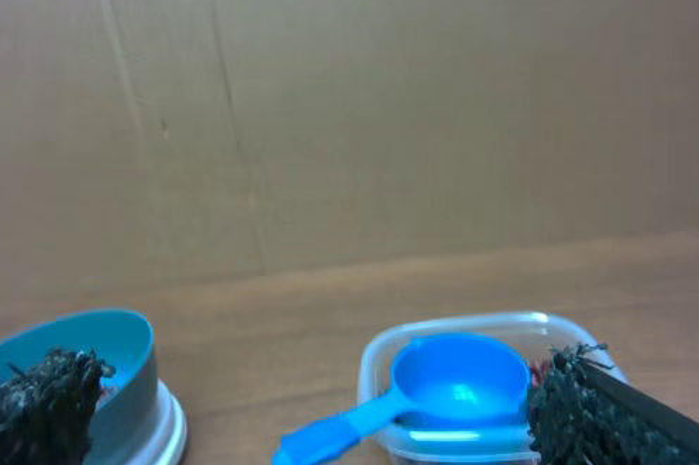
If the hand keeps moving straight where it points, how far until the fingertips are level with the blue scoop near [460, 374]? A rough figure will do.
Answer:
Around 18 cm to go.
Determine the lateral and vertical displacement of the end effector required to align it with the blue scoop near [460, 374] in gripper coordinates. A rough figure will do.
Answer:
Go 10 cm right and 17 cm down.
